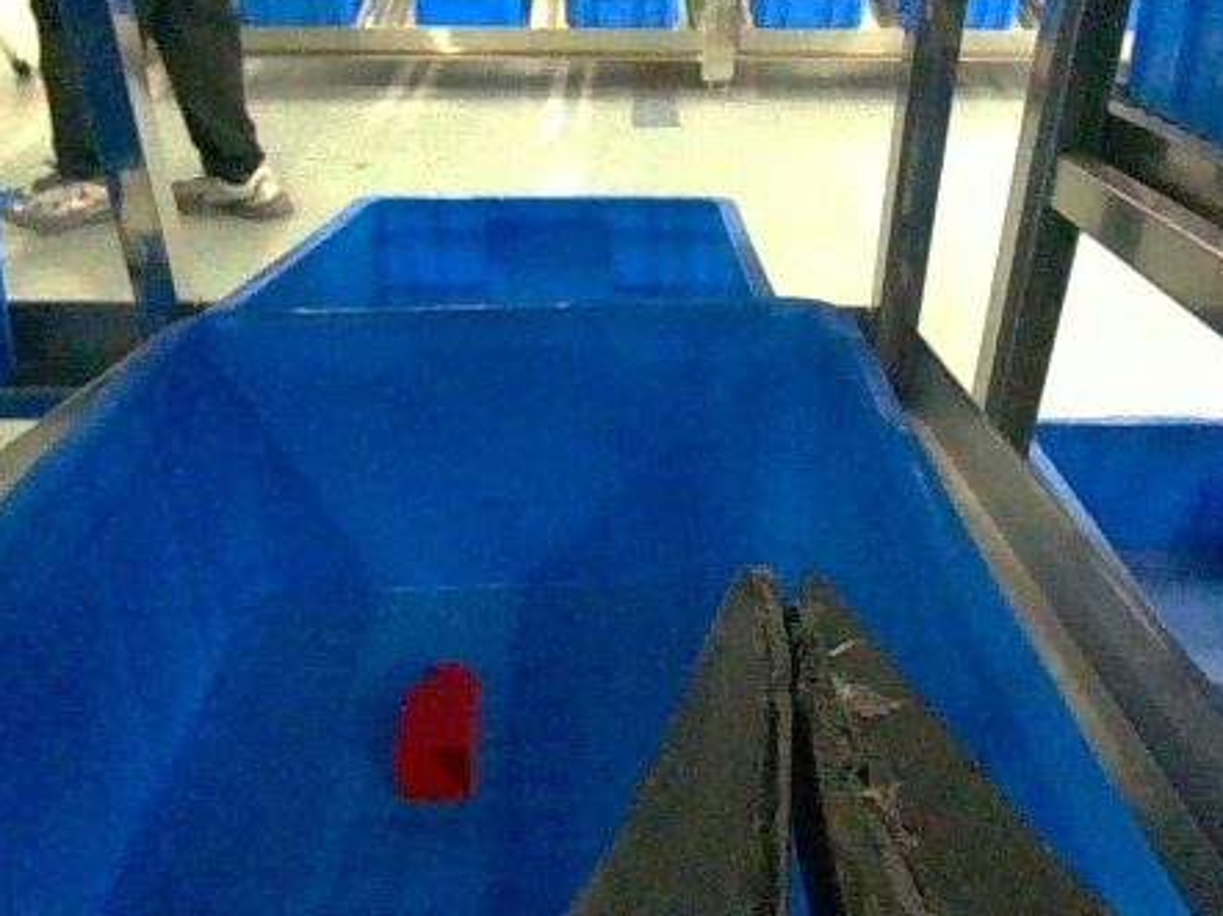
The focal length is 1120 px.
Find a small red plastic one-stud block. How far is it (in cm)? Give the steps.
Position in the image: (441, 715)
Opposite edges: (434, 801), (439, 666)
Apparent size = √((439 - 434)² + (801 - 666)²) = 135 px
Physical size ≈ 5.8 cm
Depth = focal length × physical size / apparent size = 1120 × 5.8 / 135 = 48.1 cm
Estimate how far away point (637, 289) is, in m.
1.013
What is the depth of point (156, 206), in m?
0.932
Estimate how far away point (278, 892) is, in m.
0.436
